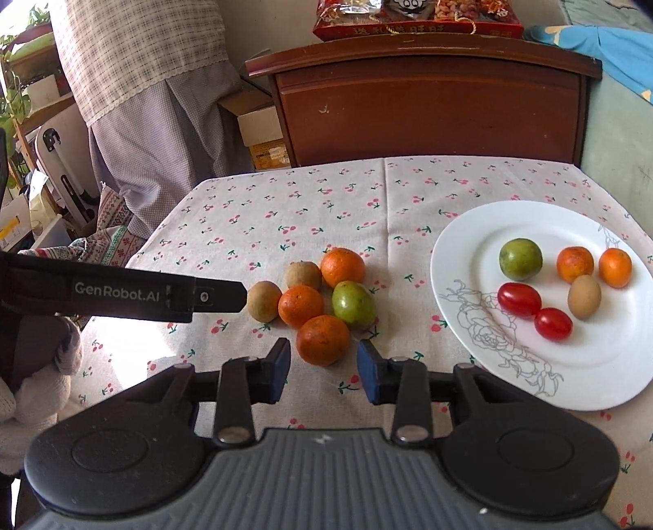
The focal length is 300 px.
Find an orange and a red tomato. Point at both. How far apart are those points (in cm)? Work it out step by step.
Orange: pixel (323, 339), depth ~ 15.8 cm
Red tomato: pixel (518, 299), depth ~ 15.7 cm
Difference across the image ~ 12.0 cm
Depth difference = 15.8 - 15.7 = 0.1 cm
Distance = sqrt(difference across the image**2 + depth difference**2) = sqrt(12.0**2 + 0.1**2) = 12.0 cm
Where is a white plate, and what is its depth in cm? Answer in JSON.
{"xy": [463, 260], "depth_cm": 20.4}
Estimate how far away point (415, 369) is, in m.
0.088
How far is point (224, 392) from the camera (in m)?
0.073
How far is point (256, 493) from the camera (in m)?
0.040
